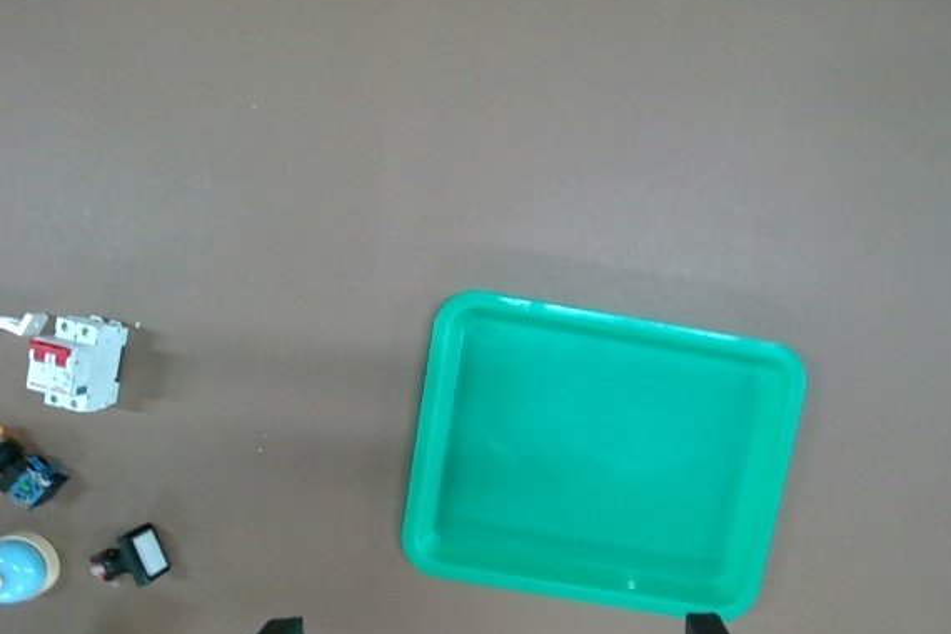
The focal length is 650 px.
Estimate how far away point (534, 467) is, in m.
0.608
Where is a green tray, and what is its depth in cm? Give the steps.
Location: (603, 459)
Edges: (420, 428), (782, 488)
Apparent span = sqrt((782 - 420)^2 + (488 - 428)^2) = 367 px
Real span ≈ 33.2 cm
Distance from the camera = focal length * real span / apparent span = 650 * 33.2 / 367 = 58.8 cm
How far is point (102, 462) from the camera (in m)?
0.609
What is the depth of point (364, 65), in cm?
55.8
